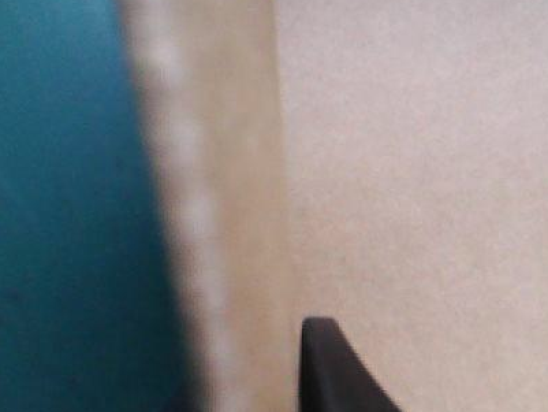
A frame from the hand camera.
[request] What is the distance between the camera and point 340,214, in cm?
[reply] Looks like 16.2 cm.
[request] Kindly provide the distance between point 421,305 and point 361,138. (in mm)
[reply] Somewhere around 44 mm.
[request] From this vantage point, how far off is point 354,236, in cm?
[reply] The depth is 16.3 cm.
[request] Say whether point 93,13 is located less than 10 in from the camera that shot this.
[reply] Yes.
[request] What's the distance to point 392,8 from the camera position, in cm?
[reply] About 15.5 cm.
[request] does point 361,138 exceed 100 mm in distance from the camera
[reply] Yes.
